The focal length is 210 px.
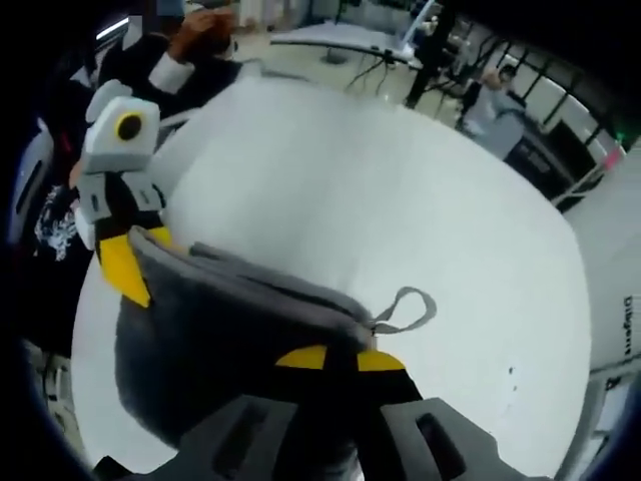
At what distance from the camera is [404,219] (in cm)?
23.5

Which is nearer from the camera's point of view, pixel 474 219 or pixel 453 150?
pixel 474 219

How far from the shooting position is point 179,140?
24.2 cm

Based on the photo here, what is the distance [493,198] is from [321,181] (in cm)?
30.8

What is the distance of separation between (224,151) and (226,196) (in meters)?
0.085

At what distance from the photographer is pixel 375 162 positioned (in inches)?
10.56

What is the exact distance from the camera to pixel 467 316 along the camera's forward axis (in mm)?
197

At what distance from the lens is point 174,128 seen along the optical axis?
0.398 metres

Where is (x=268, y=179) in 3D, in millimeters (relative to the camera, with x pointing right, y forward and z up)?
(-75, 229, 82)

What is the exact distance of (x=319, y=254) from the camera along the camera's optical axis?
0.201 m

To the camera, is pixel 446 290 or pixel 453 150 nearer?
pixel 446 290

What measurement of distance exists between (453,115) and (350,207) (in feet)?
9.130

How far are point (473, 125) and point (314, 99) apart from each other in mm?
2275

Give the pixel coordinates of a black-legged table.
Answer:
(352, 45)

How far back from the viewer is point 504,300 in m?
0.213

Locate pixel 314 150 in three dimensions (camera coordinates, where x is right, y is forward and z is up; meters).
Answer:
(-0.025, 0.260, 0.132)

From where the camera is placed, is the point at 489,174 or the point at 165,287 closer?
the point at 165,287

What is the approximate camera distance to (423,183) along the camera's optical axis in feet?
0.879

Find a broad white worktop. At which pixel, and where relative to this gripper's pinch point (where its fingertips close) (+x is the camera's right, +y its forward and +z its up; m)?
(400,229), offset (0.062, 0.100, 0.078)
